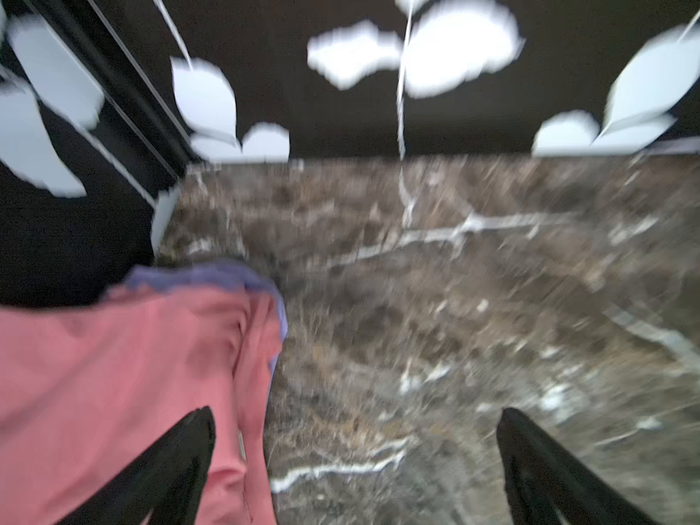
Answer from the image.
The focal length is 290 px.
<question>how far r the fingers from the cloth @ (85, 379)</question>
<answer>Roughly 8.3 in.</answer>
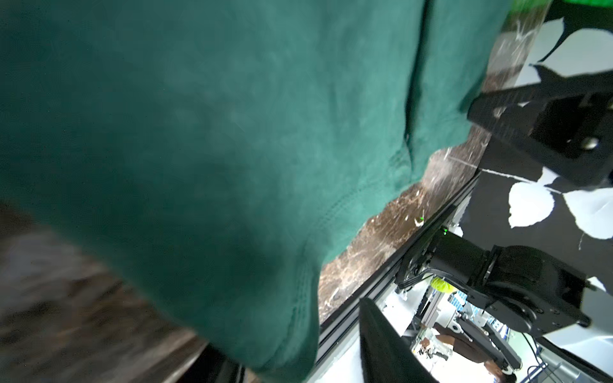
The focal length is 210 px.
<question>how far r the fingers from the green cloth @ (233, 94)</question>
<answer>Roughly 3.4 in.</answer>
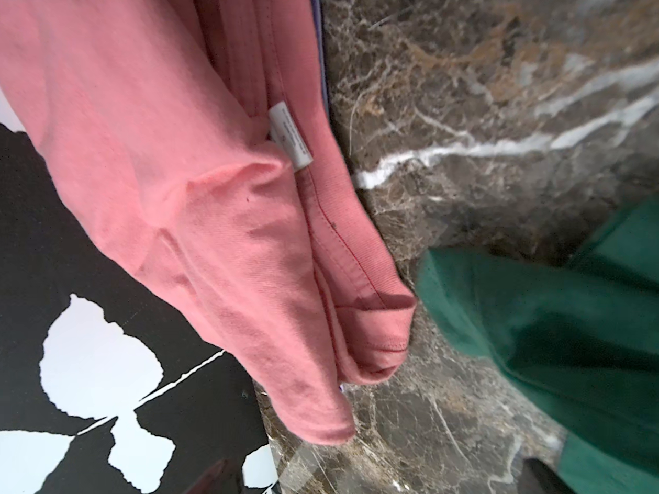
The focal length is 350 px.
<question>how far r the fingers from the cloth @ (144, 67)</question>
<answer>Roughly 5.4 in.</answer>
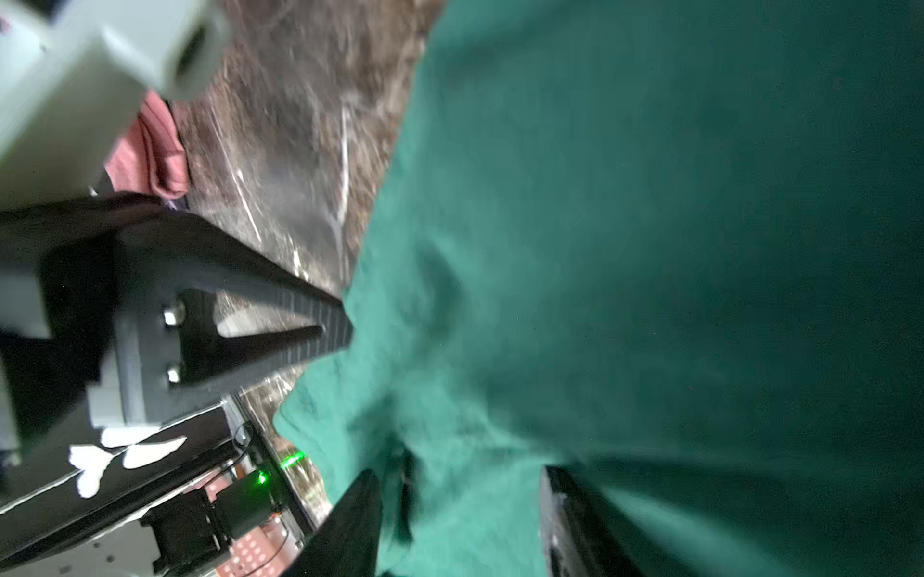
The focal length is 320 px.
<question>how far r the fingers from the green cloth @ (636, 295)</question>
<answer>Roughly 2.7 in.</answer>
